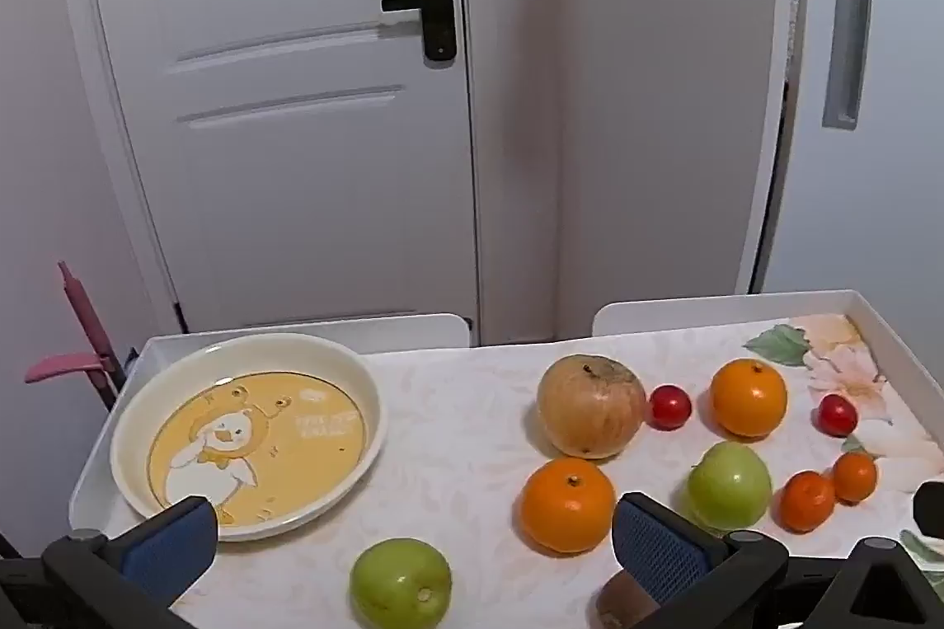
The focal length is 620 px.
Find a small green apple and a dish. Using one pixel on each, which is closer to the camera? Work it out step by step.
Small green apple: pixel (402, 576), depth ≈ 29.9 cm
Dish: pixel (269, 424), depth ≈ 45.1 cm
Comparison: 29.9 < 45.1
Closer: small green apple
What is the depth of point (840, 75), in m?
0.425
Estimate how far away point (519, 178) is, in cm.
131.1
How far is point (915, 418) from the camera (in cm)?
39.1
